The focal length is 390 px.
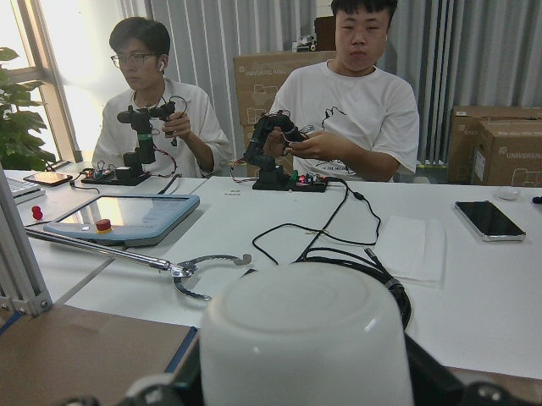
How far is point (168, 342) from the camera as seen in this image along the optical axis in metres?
0.46

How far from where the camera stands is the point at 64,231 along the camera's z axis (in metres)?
0.84

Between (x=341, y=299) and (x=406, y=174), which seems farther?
(x=406, y=174)

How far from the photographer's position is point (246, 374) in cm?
9.6

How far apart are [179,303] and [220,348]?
0.58 meters

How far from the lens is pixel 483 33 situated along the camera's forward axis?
2.73m

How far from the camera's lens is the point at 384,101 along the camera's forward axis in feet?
4.42

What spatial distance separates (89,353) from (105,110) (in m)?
1.29

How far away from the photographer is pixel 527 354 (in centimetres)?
49.6

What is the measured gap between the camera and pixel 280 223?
878mm

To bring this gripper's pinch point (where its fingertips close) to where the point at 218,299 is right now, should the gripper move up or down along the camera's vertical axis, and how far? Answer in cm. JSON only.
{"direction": "up", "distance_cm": 2.9}

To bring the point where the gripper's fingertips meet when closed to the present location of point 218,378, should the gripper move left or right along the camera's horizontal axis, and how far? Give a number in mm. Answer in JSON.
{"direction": "left", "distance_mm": 26}

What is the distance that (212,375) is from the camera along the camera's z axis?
10.6cm

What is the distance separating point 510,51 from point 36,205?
302.5cm

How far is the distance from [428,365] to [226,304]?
6.9 centimetres

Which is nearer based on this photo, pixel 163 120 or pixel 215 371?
pixel 215 371

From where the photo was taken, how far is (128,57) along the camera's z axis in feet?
4.56

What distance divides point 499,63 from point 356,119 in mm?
2061

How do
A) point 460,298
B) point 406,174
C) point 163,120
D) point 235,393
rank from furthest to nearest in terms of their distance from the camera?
point 406,174
point 163,120
point 460,298
point 235,393

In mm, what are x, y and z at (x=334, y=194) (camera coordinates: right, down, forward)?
(158, -21, 1001)

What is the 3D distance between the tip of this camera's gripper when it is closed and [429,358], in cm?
5.1

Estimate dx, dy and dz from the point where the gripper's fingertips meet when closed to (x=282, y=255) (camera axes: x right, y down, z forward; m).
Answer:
(0.007, 0.044, 0.596)

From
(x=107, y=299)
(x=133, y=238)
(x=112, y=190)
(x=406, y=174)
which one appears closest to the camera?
(x=107, y=299)

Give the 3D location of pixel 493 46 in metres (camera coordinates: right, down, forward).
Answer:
(1.546, -1.097, 2.748)

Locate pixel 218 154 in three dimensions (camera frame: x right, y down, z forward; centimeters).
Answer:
(-21.0, -18.7, 151.0)

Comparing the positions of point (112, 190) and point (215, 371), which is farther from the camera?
point (112, 190)

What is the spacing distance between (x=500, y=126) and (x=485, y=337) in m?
2.25
